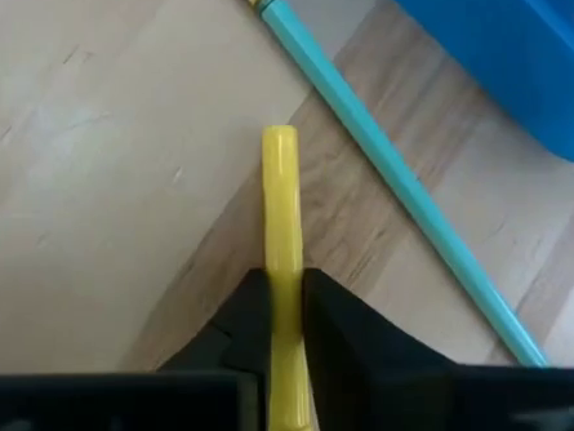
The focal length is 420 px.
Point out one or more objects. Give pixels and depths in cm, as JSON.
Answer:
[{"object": "teal pencil", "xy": [414, 200], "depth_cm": 11.8}, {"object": "yellow pencil", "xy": [279, 201], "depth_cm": 10.5}]

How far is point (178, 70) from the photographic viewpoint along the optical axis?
0.104 meters

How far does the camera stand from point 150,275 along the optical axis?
0.104 meters

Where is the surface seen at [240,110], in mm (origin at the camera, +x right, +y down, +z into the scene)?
(-12, -27, 108)

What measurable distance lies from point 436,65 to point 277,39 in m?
0.046

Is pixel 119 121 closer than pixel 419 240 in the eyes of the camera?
Yes

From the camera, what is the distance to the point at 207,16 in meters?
0.105

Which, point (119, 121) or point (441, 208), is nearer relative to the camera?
point (119, 121)

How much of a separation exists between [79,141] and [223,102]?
37 millimetres

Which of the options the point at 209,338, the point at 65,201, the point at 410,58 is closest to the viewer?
the point at 209,338

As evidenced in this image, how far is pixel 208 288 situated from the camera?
107 millimetres

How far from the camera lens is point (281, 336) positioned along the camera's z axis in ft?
0.334

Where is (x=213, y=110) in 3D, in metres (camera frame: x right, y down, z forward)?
(-0.019, -0.027, 0.106)

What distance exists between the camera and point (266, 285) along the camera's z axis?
0.096 metres

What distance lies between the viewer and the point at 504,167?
0.425 feet

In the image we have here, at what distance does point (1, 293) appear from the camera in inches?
3.71

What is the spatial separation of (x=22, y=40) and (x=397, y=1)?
9.8 cm

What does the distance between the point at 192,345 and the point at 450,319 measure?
8.9 cm
